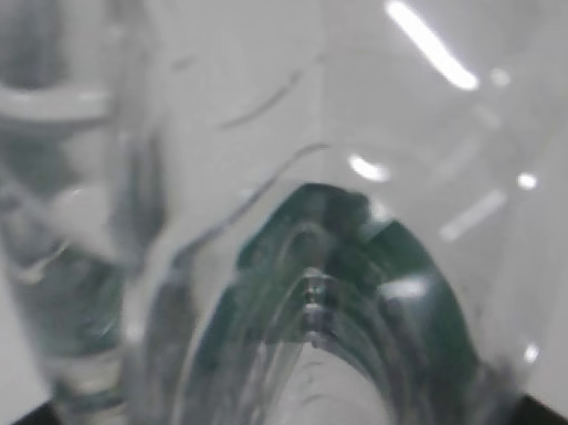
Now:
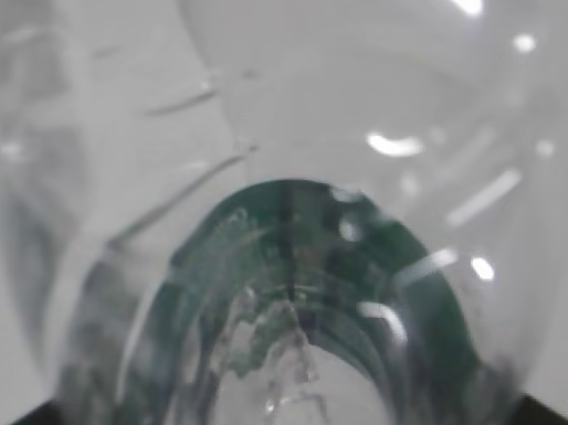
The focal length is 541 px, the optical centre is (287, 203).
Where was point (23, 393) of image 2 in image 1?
out of view
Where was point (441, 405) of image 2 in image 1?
on the gripper
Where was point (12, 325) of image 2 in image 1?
out of view
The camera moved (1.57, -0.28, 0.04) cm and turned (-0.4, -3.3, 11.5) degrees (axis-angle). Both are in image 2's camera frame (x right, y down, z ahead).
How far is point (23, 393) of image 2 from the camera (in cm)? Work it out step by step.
In image 1: out of view, so can't triangulate
Depth by eye ≈ 30.4 cm
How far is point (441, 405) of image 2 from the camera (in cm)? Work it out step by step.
In image 1: it moves with the camera, so can't triangulate
Depth by eye ≈ 8.3 cm
